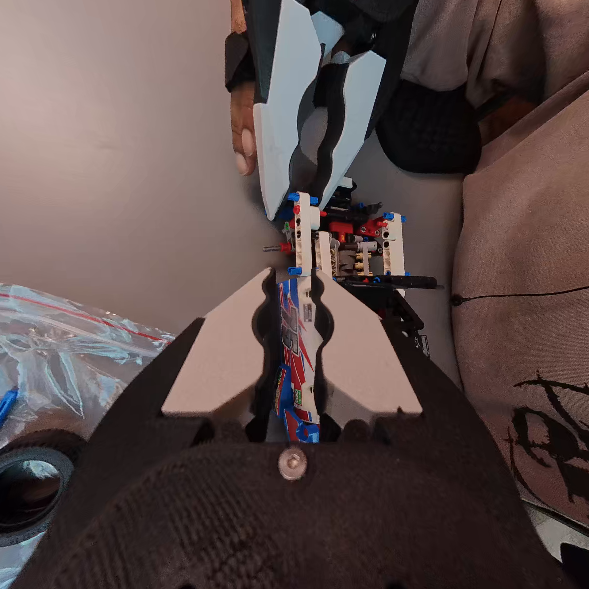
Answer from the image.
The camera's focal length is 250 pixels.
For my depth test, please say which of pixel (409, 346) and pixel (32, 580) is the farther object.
Pixel (409, 346).
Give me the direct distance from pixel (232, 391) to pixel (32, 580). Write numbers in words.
Forty-two millimetres.
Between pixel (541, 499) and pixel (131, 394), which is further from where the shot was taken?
Pixel (541, 499).
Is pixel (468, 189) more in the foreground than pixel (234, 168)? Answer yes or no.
No.
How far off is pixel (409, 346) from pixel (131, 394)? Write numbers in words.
Eighty-five millimetres.
